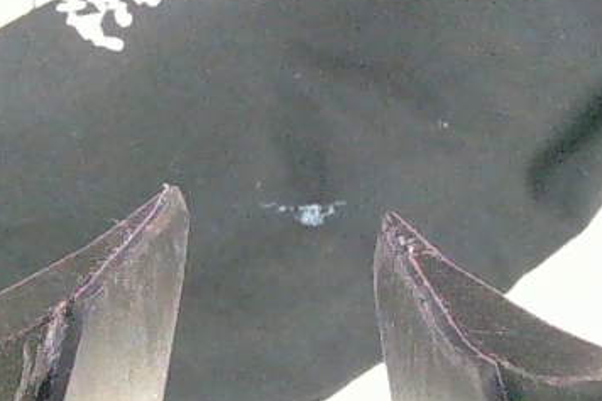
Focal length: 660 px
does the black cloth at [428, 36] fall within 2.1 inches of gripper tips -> No
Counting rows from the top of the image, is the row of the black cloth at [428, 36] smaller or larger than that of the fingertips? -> Smaller
